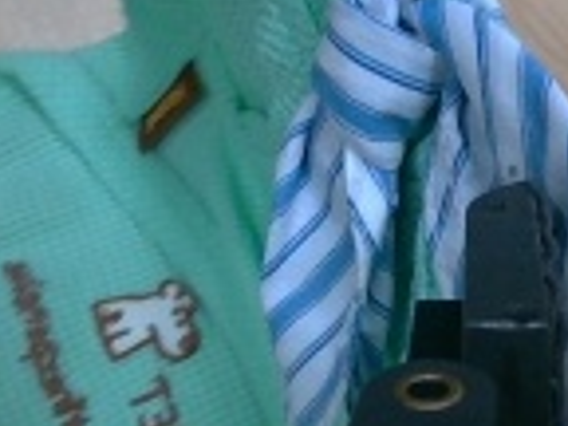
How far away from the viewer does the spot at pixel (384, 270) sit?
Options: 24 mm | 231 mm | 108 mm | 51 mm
108 mm
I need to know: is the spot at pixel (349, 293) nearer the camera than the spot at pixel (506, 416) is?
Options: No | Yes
No
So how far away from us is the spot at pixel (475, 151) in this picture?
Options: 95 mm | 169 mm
95 mm
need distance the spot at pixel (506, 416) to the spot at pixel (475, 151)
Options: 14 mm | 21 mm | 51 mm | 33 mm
33 mm
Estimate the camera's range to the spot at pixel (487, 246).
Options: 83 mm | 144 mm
83 mm
